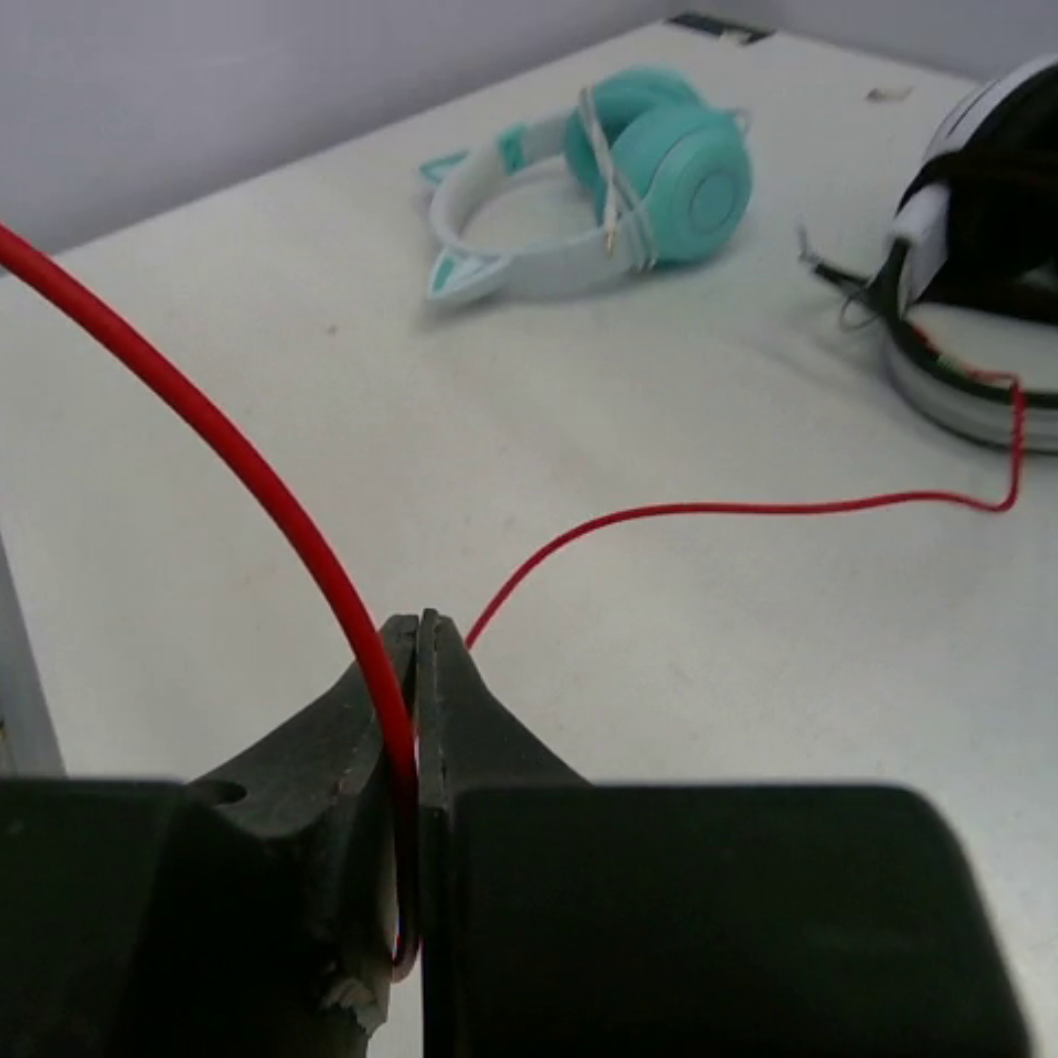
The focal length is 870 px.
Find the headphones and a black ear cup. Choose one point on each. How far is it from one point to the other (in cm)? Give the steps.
Headphones: at (657, 155), depth: about 44.6 cm
Black ear cup: at (999, 230), depth: about 40.7 cm
Gap across the image: about 16.3 cm
Depth gap = 44.6 - 40.7 = 3.9 cm
Distance = sqrt(gap across the image^2 + depth gap^2) = sqrt(16.3^2 + 3.9^2) = 16.8 cm
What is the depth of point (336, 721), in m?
0.10
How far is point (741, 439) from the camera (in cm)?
39.0
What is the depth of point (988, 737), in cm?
27.6
